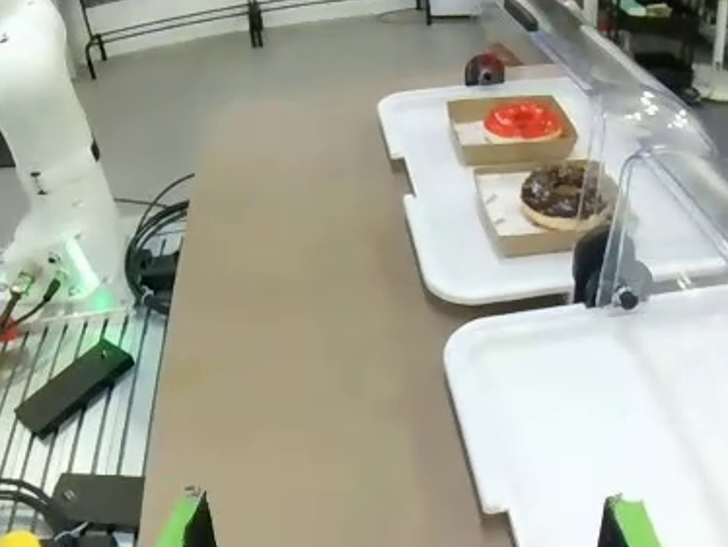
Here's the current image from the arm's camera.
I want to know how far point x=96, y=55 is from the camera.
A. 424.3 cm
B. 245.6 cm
A
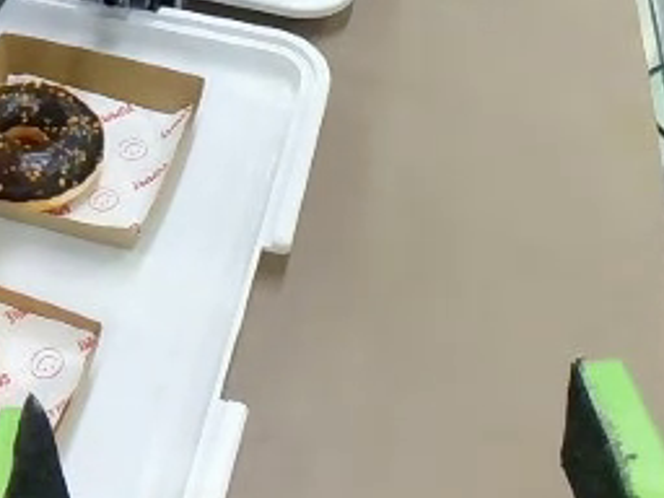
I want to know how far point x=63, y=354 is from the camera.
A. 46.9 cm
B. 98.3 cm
A
